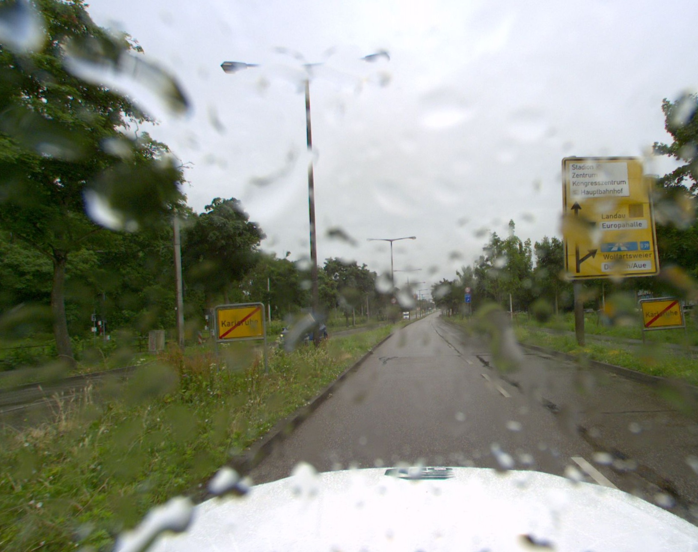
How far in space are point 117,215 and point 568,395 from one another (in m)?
17.5

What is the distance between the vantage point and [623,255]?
13.0m

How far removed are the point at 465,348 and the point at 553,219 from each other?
107 ft

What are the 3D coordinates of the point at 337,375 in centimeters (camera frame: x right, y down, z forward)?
(-20, 226, 949)

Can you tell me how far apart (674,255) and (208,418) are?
15892 mm

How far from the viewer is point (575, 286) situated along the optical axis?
3169 centimetres

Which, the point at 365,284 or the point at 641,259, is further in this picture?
the point at 365,284

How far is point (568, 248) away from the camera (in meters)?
13.7

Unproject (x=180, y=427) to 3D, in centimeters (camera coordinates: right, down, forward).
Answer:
(-177, 163, 471)

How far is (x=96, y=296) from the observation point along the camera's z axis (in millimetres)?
37950

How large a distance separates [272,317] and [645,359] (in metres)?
8.40

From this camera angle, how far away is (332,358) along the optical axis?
10.6 metres

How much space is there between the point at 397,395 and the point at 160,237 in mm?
44263

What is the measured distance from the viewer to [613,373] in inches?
343

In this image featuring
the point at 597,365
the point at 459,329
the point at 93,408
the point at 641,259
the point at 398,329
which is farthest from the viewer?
the point at 459,329

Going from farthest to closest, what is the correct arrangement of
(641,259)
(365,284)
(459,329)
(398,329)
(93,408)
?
(365,284), (459,329), (398,329), (641,259), (93,408)

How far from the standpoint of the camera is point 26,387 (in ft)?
45.6

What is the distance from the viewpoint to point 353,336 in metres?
23.9

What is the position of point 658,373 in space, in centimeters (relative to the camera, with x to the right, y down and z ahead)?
(673, 207, 796)

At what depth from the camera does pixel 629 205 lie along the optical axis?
13.2m

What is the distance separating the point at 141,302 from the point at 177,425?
134 feet

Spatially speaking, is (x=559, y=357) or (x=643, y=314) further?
(x=559, y=357)

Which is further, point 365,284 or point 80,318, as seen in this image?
point 365,284
